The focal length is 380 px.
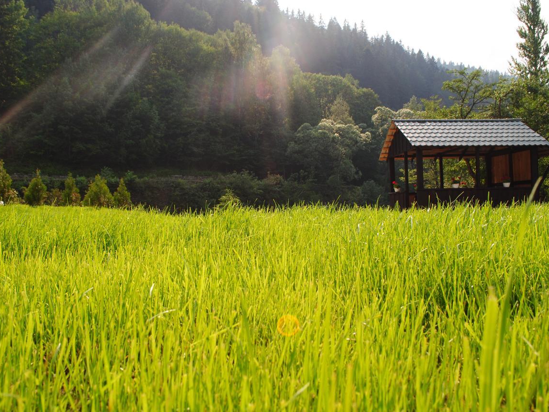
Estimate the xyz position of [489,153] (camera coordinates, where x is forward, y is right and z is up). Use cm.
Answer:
(1609, 899, 219)

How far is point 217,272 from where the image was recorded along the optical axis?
6.84ft

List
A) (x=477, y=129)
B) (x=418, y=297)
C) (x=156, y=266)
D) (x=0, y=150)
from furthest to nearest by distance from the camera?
1. (x=0, y=150)
2. (x=477, y=129)
3. (x=156, y=266)
4. (x=418, y=297)

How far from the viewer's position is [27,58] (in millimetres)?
38203

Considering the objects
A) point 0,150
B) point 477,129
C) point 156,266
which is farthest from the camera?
point 0,150

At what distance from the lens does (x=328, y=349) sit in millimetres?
894

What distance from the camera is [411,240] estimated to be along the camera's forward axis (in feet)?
8.81

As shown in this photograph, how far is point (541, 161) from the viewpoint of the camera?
20.6 meters

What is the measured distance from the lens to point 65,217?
545 cm

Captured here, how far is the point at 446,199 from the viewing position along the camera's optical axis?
13887 millimetres

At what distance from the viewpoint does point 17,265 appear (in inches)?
106

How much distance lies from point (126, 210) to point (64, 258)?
17.9 feet

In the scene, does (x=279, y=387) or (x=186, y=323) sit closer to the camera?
(x=279, y=387)

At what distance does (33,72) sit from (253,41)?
903 inches

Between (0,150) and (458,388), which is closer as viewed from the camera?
(458,388)

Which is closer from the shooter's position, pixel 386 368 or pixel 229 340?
pixel 386 368

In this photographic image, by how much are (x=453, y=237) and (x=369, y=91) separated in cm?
6406

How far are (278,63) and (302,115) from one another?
22.8ft

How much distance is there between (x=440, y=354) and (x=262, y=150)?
42505mm

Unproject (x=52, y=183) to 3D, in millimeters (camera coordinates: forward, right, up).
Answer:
(27608, -16074, 1602)

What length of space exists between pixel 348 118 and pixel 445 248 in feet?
156

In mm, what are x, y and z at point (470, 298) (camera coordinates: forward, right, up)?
(1861, 950, -447)

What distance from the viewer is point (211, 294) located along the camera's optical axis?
70.4 inches
